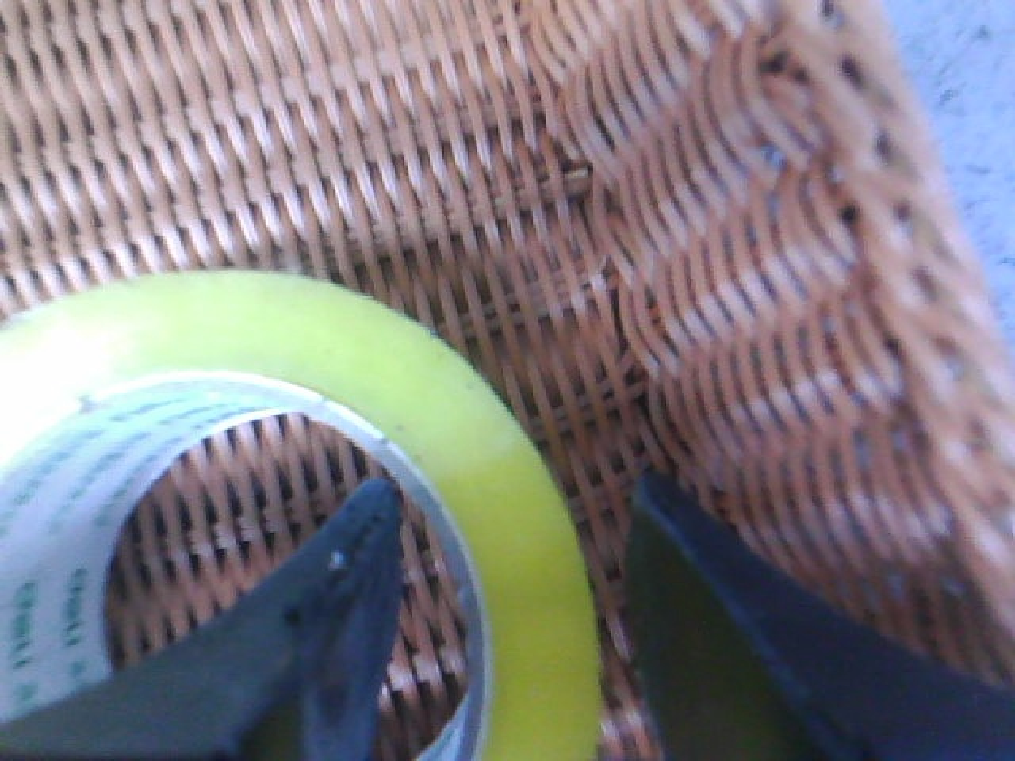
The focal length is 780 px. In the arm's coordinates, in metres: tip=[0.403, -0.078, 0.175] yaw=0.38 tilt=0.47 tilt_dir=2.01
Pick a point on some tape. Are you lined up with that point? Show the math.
Tape: at (121, 373)
Spot straight below the gripper: (505, 570)
Gap right in the picture ≈ -0.055 m
Gap up in the picture ≈ 0.026 m
Picture right, in the arm's axes = (cos(yaw), sin(yaw)) = (cos(0.38), sin(0.38)) = (0.929, 0.371)
Picture up, in the arm's axes = (-sin(yaw), cos(yaw)) = (-0.371, 0.929)
Move = gap right · picture right + gap up · picture up = -0.055 · (0.929, 0.371) + 0.026 · (-0.371, 0.929) = (-0.061, 0.004) m
New position = tip + move = (0.403, -0.078) + (-0.061, 0.004) = (0.342, -0.074) m
Distance to move = √((-0.061)² + 0.004²) = 0.061 m
Lined up (within 0.02 m)? 0.061 ≥ 0.02, so no
